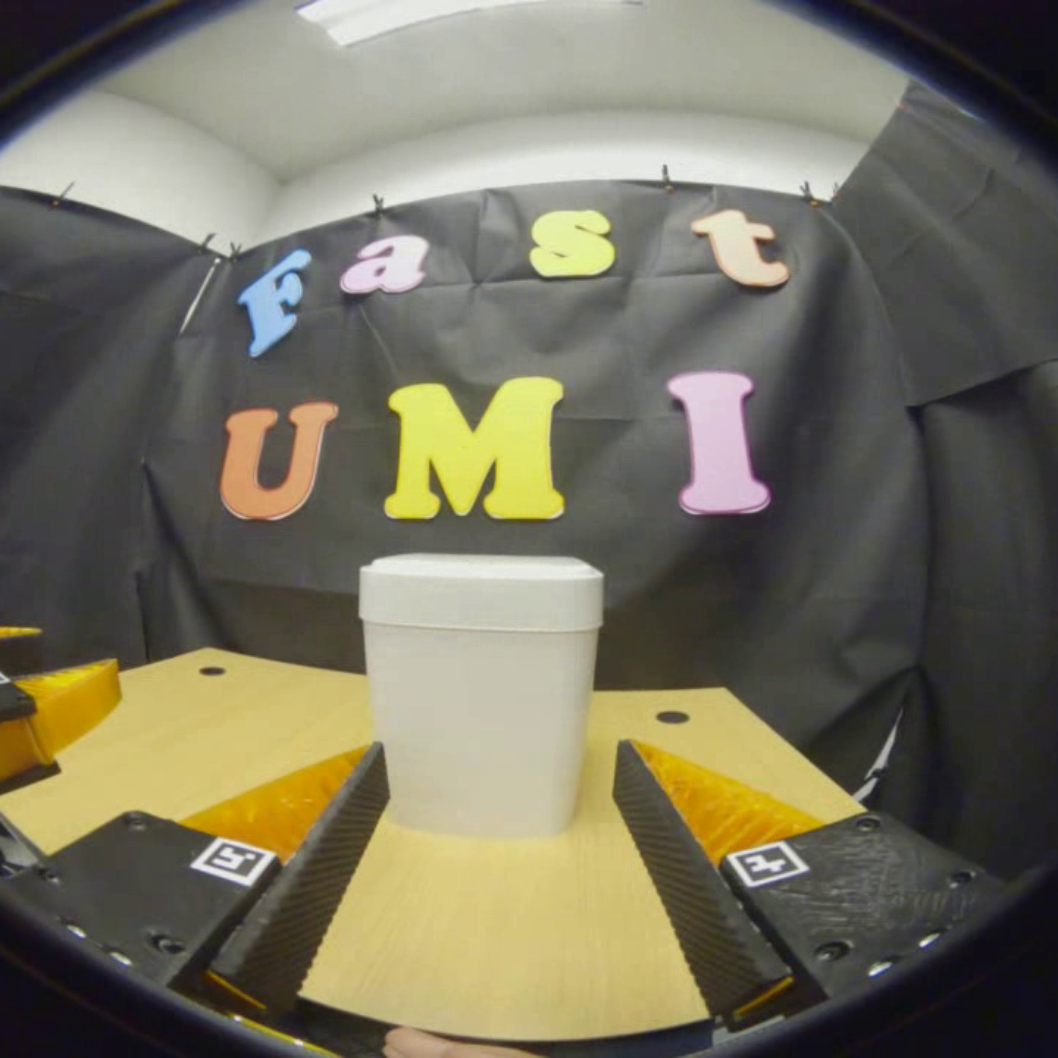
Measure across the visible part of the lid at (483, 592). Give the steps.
Real span: about 19.1 cm
Edge pixels: (361, 589), (601, 595)
Span in pixels = sqrt((601 - 361)^2 + (595 - 589)^2) = 240 px
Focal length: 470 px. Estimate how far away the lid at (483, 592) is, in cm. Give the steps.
Distance = focal length * real span / span in pixels = 470 * 19.1 / 240 = 37.4 cm
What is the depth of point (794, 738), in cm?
72.8
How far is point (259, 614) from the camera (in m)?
0.935
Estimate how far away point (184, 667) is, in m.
0.759
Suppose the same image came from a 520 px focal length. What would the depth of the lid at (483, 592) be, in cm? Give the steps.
Distance = focal length * real span / span in pixels = 520 * 19.1 / 240 = 41.4 cm
